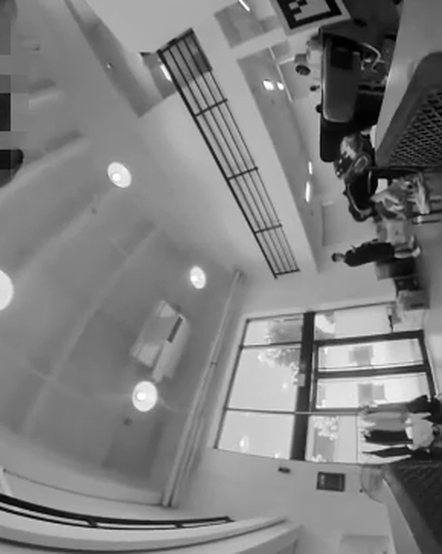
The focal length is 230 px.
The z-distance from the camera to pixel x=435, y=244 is 250cm.
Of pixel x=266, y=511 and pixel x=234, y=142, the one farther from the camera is pixel x=234, y=142.
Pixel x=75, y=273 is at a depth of 429cm.
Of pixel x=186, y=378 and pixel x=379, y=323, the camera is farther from pixel x=186, y=378.
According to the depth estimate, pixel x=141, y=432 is 417cm from the camera.
